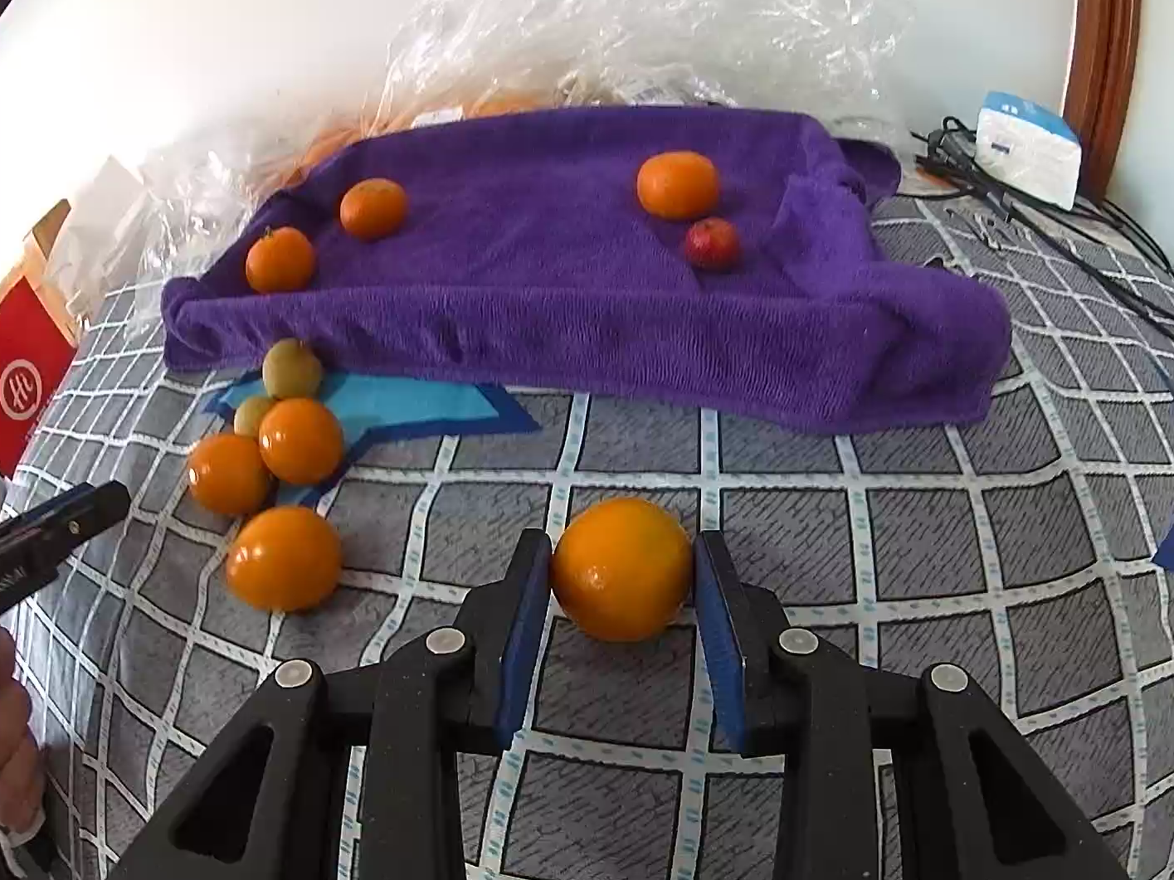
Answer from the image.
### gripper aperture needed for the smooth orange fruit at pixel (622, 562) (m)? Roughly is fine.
roughly 0.03 m

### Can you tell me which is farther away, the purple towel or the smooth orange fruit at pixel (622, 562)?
the purple towel

